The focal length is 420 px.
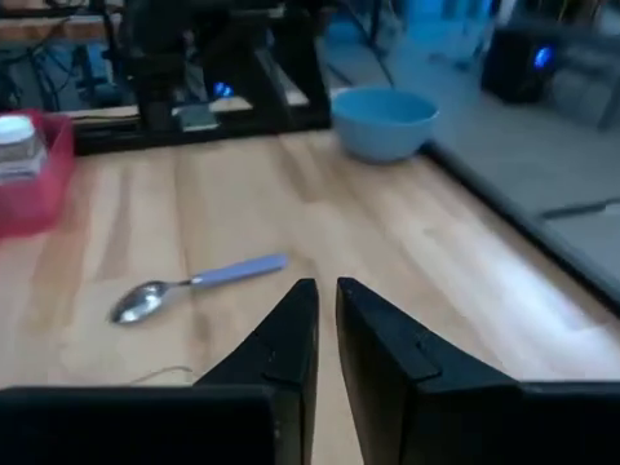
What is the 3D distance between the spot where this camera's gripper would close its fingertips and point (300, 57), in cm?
27.3

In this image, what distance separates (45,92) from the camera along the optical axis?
58.02 inches

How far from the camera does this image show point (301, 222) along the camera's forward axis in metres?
0.470

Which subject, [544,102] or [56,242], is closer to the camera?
[56,242]

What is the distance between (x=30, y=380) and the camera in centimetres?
29.8

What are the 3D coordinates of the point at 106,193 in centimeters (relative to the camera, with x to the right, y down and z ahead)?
(-25.0, -4.8, 50.7)

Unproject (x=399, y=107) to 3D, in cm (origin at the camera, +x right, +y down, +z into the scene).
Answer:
(13.2, -18.4, 62.7)

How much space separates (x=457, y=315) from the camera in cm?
36.7

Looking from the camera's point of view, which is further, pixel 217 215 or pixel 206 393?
pixel 217 215

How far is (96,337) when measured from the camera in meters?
0.332

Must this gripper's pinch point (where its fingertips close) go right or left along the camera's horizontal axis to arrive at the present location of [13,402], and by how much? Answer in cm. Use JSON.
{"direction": "left", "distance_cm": 3.1}

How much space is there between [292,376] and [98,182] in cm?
54.4

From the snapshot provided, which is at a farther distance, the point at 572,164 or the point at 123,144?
the point at 572,164

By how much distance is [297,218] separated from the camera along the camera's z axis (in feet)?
1.564

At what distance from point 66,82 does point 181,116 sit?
175.1 cm

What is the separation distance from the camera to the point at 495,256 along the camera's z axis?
0.435 metres

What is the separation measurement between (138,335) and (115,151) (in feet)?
1.189

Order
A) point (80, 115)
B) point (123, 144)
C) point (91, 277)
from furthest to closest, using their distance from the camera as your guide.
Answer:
point (80, 115) > point (123, 144) > point (91, 277)

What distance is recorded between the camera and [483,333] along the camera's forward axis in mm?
352

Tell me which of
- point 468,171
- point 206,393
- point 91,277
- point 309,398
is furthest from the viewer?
point 468,171

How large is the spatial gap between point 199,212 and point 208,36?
251mm

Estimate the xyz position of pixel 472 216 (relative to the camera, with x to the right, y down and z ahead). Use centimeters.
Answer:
(18.6, -1.9, 49.4)

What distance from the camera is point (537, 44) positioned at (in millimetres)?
3002

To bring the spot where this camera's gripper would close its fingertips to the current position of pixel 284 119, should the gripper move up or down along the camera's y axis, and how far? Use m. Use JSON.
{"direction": "up", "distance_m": 0.095}

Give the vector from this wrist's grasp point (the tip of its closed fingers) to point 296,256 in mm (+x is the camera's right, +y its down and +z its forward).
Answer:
(-20, 6, 314)

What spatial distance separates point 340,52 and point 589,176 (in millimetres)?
2665

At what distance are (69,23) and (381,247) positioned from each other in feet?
4.843
